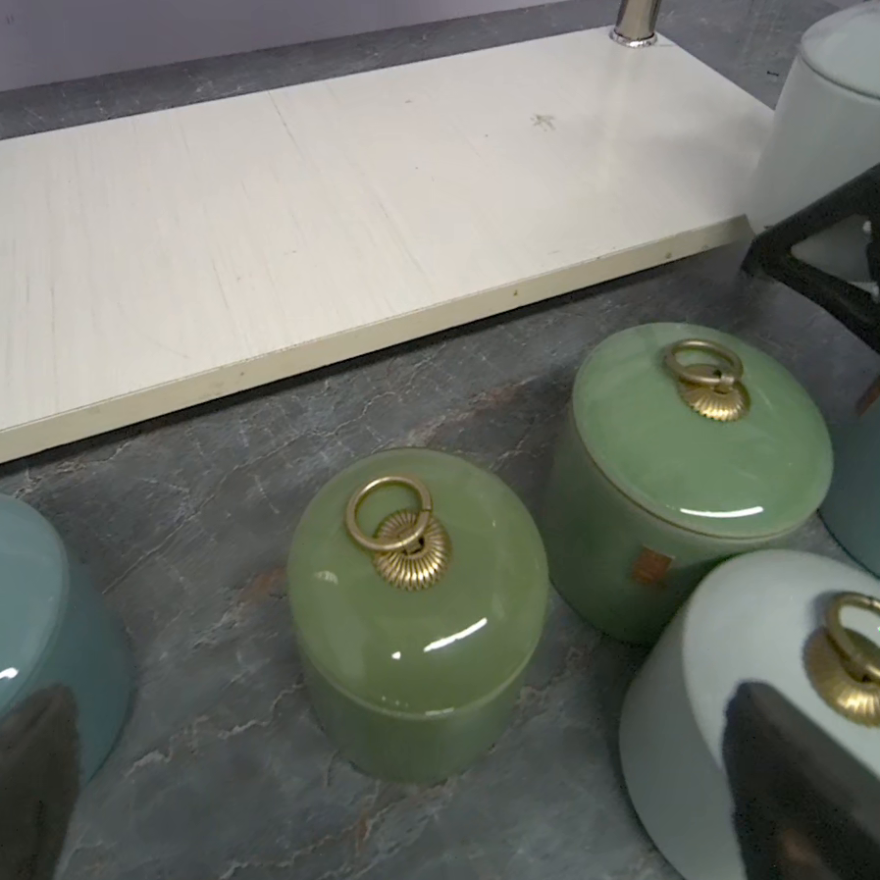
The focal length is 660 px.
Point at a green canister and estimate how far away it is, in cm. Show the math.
Position in the image: (419, 559)
Endpoints: (293, 619), (546, 611)
Apparent size = √((546 − 293)² + (619 − 611)²) = 253 px
Physical size ≈ 6.8 cm
Distance from the camera = focal length × physical size ÷ apparent size = 660 × 6.8 ÷ 253 = 17.7 cm
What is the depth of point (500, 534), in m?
0.185
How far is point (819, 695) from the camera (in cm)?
16.0
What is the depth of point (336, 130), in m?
0.366
